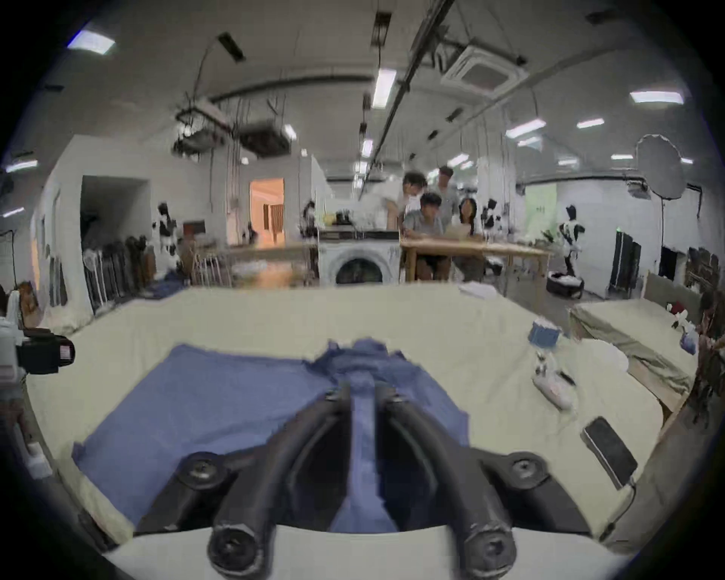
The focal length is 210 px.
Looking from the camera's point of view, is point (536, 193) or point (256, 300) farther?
point (536, 193)

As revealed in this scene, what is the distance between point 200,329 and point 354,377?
0.543 m

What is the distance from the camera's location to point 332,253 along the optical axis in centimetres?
147.5

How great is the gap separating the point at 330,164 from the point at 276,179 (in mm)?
2800

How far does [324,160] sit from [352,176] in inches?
50.39

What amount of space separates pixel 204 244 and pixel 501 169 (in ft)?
27.695

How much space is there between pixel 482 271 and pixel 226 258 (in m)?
2.555

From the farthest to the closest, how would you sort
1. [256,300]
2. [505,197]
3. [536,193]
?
1. [505,197]
2. [536,193]
3. [256,300]

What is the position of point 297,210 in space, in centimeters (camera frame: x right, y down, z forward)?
(-190.1, -235.1, 585.2)

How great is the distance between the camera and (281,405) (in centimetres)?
32.1

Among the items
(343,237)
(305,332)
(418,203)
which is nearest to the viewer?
(305,332)

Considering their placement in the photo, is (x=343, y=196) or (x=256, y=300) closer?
(x=256, y=300)

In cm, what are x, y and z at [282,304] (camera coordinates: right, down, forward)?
(-31.4, 5.8, 80.7)

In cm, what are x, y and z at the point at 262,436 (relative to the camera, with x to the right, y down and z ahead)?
(-15.3, 22.3, 25.4)

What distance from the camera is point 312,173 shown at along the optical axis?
5.689 m

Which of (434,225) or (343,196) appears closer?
(434,225)

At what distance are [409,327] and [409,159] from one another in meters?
9.182

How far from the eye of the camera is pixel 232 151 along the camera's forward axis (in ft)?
15.221

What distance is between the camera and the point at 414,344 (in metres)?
0.527

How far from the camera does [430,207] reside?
2103mm

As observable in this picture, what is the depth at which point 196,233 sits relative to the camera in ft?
13.788

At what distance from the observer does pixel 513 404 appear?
0.296 m

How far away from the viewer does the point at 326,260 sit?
58.72 inches
